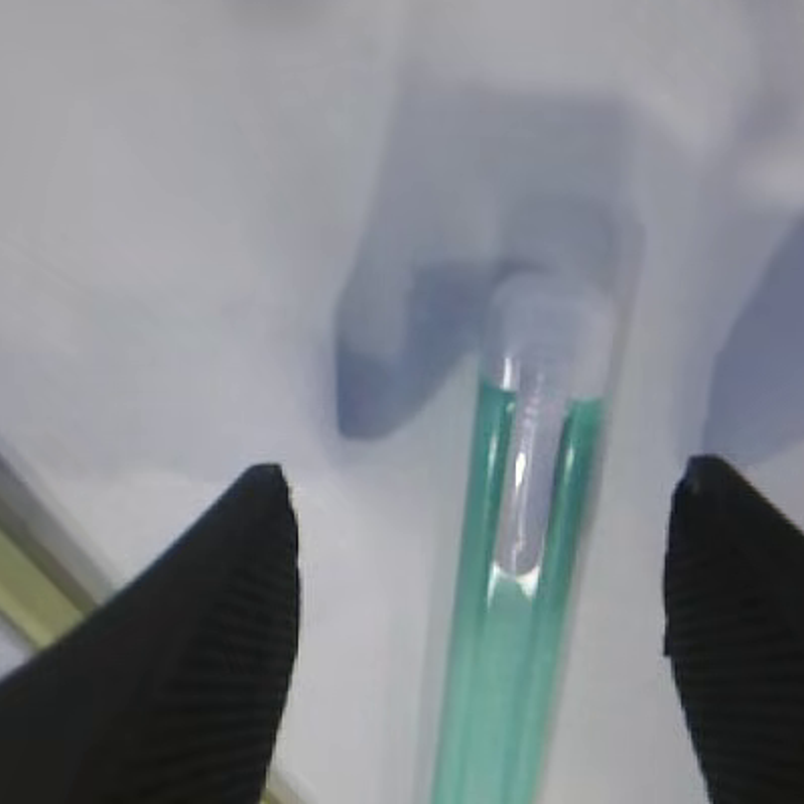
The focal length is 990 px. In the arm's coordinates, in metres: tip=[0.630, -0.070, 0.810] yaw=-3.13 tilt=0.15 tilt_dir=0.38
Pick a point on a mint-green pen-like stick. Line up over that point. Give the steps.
Mint-green pen-like stick: pixel (512, 682)
Going straight down, the gripper lands at: (477, 474)
Offset right in the image ≈ 0.006 m
Offset up in the image ≈ -0.035 m
Image right, in the arm's axes = (cos(yaw), sin(yaw)) = (cos(-3.13), sin(-3.13)) = (-1.000, -0.012)
Image up, in the arm's axes = (-sin(yaw), cos(yaw)) = (0.012, -1.000)
Move = offset right × image right + offset up × image up = 0.006 × (-1.000, -0.012) + (-0.035) × (0.012, -1.000) = (-0.006, 0.035) m
Goal = tip + move = (0.630, -0.070) + (-0.006, 0.035) = (0.624, -0.035) m
Length of the move = √((-0.006)² + 0.035²) = 0.036 m
Already lined up (within 0.02 m)? 0.036 ≥ 0.02, so no
